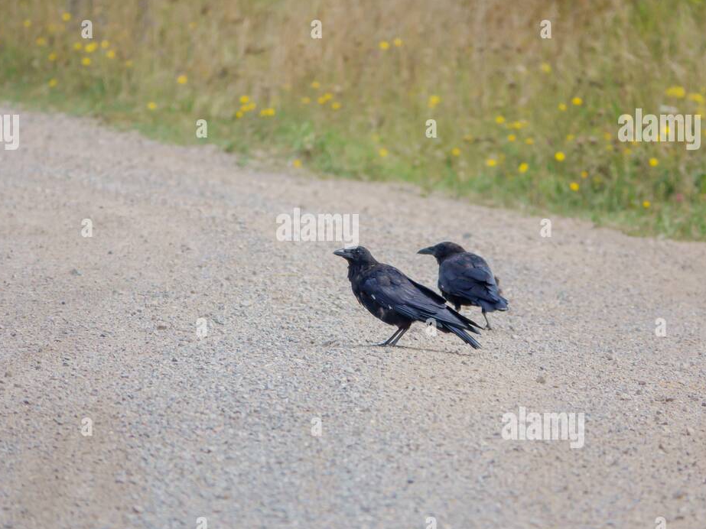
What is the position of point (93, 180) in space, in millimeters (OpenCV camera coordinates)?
(-2076, -671, 8946)

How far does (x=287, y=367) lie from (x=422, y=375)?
0.67 m

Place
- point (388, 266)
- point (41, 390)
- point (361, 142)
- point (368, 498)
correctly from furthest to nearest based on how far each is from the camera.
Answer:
point (361, 142) > point (388, 266) > point (41, 390) > point (368, 498)

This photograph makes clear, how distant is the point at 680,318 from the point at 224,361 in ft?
10.0

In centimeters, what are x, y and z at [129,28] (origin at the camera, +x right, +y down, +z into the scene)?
(-237, -250, 1185)

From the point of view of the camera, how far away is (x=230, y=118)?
10780 millimetres

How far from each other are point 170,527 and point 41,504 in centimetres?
54

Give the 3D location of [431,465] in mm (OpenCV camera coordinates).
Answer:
(321, 830, 4646)

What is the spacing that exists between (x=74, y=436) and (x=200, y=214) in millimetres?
3702

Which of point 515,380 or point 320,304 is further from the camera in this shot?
point 320,304

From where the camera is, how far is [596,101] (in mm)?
10506

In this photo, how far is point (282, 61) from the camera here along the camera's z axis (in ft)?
37.1

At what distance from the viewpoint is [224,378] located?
17.9 feet

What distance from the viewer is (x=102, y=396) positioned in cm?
518

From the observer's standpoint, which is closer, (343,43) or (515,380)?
(515,380)

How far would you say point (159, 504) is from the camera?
14.1ft

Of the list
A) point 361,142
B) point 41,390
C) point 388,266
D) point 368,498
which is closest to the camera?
point 368,498

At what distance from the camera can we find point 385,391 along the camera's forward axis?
5344mm

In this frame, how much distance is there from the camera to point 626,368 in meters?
6.09

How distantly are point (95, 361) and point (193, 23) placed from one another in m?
7.13

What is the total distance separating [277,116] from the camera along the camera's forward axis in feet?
35.2

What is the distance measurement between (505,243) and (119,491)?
4.62 meters

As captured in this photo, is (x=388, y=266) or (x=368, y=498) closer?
(x=368, y=498)
